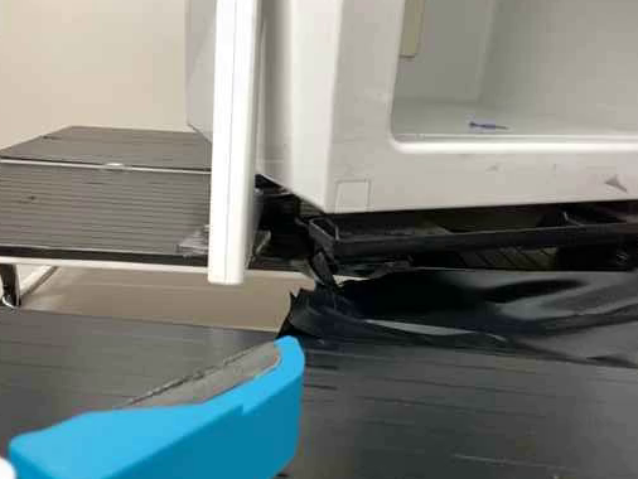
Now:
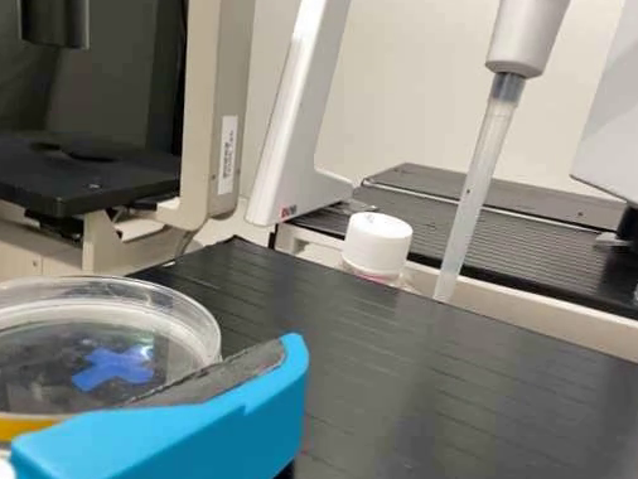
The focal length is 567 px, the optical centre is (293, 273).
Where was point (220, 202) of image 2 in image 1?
out of view
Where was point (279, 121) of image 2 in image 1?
out of view
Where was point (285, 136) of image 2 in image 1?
out of view
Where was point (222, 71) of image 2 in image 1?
out of view
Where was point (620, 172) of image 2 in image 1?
[205, 116]
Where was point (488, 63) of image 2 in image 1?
out of view
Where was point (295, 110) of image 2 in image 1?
out of view
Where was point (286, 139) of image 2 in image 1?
out of view
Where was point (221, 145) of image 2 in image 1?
out of view
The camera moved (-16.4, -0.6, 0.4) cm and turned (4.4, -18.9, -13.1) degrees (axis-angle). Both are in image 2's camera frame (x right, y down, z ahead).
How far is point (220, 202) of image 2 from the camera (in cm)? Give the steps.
In image 1: out of view, so can't triangulate
Depth by eye: about 42.6 cm
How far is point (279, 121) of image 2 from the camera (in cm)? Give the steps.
In image 1: out of view, so can't triangulate
Depth by eye: about 41.5 cm
